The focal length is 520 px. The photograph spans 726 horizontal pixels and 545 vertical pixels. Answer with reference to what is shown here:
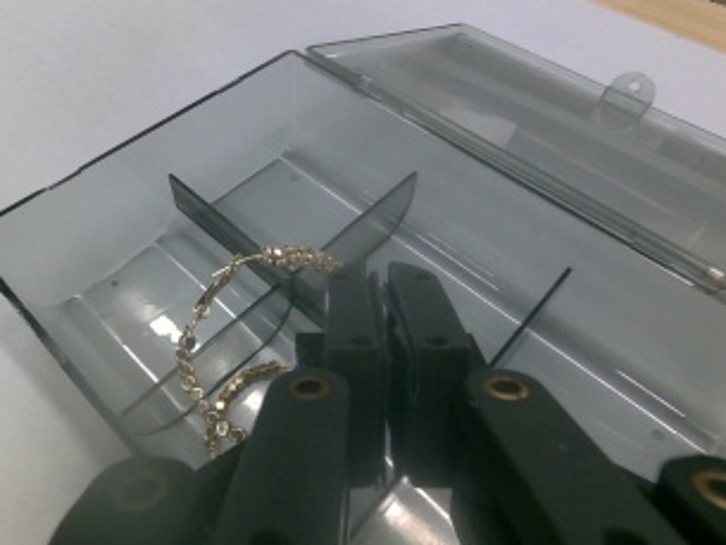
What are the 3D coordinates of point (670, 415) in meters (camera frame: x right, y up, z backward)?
(0.091, -0.042, -0.158)

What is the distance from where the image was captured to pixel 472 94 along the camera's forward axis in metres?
0.245

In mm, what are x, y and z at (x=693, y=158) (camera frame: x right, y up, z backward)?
(141, 49, -228)

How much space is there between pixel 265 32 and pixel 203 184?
0.395 feet

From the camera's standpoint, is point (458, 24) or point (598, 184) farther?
point (458, 24)

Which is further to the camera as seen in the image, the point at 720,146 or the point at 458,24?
the point at 458,24

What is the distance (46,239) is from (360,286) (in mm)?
108

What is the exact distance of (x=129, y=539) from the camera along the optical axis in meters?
0.049

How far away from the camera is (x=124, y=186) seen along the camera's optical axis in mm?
161

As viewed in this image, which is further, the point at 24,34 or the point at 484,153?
the point at 24,34

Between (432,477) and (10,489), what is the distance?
123 mm

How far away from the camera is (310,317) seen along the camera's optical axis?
0.163m

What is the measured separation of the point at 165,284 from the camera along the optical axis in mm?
174

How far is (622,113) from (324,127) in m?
0.138

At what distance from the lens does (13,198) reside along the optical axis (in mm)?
193

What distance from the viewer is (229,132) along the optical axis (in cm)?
18.2

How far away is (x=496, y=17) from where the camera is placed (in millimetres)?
284

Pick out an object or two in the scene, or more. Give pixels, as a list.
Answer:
- upright divider (222, 213)
- gold chain (229, 336)
- clear smoky organizer box (67, 246)
